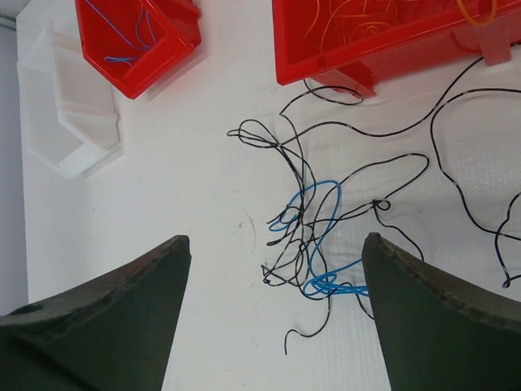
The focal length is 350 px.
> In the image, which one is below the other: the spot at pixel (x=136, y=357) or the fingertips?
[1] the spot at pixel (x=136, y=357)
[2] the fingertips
[1] the spot at pixel (x=136, y=357)
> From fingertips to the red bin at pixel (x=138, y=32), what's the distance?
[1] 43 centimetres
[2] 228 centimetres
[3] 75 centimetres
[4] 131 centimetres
[1] 43 centimetres
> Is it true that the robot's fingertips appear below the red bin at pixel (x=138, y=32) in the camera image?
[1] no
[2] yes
[2] yes
